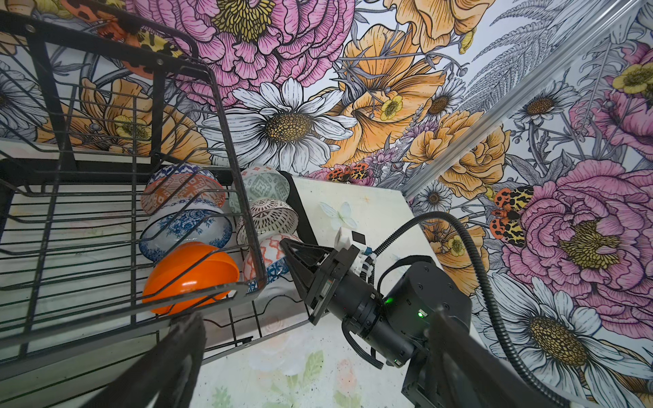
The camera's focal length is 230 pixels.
Question: Could you work out how far sideways the hand needs to shift to line up with the blue-white floral bowl at [214, 230]? No need to be exact.
Answer: left by 0.17 metres

Question: How far must you still advance to be level with the blue-white floral bowl at [214, 230]? No need to be exact.
Answer: approx. 0.25 metres

